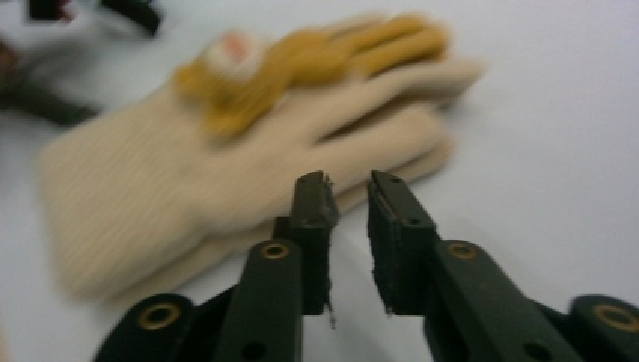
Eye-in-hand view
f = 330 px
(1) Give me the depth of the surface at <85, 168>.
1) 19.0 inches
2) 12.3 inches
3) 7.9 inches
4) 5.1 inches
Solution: 4)
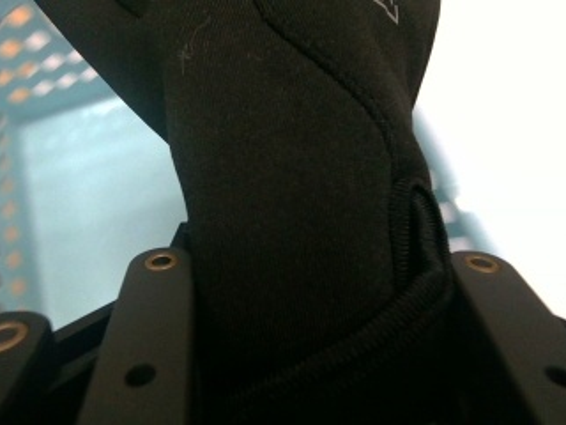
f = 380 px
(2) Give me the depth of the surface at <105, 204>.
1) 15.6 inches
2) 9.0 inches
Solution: 2)
